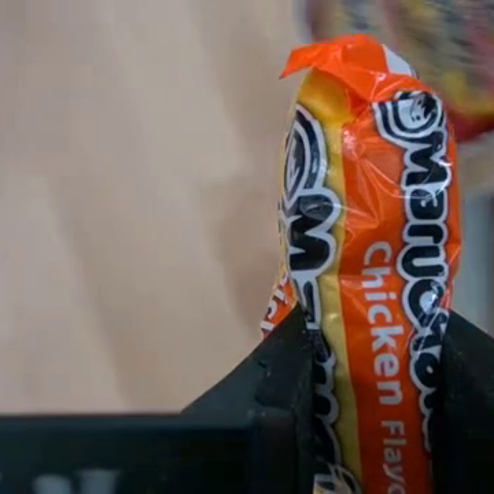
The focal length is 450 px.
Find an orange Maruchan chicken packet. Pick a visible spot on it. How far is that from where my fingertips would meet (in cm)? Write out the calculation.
Where the fingertips would meet: at (355, 323), depth ≈ 10.9 cm
Orange Maruchan chicken packet: at (368, 205), depth ≈ 7.5 cm
Ahead = object depth - fingertip depth = 7.5 - 10.9 = -3.4 cm
Right of the fingertips ≈ -0.1 cm
Down from the fingertips ≈ -2.6 cm
Distance = √(ahead² + right² + down²) = √((-3.4)² + (-0.1)² + (-2.6)²) = 4.3 cm
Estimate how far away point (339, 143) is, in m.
0.076
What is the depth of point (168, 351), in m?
0.305
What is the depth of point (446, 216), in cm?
7.8
